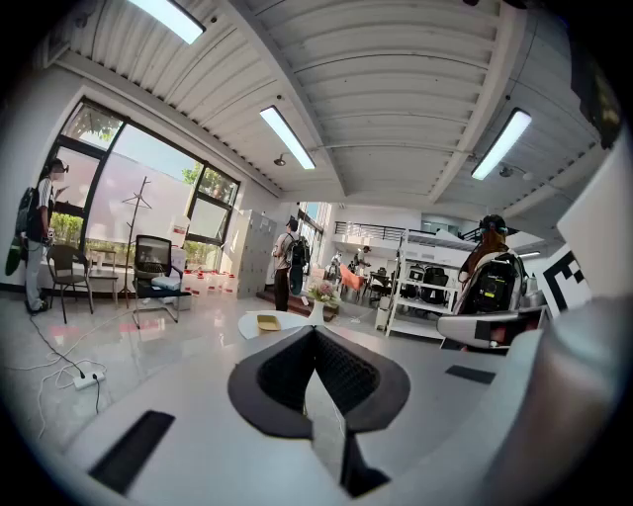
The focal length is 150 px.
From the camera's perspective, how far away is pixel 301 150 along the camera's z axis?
1734 mm

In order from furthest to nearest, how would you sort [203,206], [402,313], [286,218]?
[286,218] > [402,313] > [203,206]

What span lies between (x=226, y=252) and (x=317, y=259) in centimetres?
354.3

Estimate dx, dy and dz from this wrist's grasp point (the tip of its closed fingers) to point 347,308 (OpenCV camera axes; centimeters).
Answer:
(72.6, 107.9, 287.0)

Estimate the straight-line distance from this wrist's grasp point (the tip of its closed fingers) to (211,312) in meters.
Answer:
2.393

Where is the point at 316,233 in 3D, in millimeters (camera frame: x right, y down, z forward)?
(125, -810, 5574)

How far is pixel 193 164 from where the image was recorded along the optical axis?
200.3 centimetres

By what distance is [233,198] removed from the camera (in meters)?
2.945

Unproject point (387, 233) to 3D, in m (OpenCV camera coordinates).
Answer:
(2.783, -0.801, 5.189)

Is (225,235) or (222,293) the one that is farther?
(225,235)

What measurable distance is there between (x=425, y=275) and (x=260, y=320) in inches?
109.31

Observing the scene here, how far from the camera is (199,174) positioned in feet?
6.981

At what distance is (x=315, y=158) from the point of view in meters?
2.326

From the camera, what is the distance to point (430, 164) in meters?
1.733

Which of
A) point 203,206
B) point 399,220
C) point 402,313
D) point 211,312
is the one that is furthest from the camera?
point 399,220

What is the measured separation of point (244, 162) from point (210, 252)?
197.9 centimetres

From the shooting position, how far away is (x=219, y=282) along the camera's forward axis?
243.0cm

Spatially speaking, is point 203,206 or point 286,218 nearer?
point 203,206

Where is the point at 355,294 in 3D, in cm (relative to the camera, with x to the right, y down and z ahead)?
(124.9, 113.9, 416.9)

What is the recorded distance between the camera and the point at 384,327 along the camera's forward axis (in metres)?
2.376

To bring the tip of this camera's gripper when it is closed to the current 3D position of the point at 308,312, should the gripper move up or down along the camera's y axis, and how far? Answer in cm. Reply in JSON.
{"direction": "down", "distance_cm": 102.6}

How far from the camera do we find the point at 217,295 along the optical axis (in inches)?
94.29

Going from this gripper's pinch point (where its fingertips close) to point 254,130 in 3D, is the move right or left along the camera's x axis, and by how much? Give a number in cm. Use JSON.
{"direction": "left", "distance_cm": 88.6}

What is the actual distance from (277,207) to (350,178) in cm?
212.8

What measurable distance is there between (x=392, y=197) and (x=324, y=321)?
2.825 m

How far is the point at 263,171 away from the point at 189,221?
1.952m

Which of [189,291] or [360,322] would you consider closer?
[189,291]
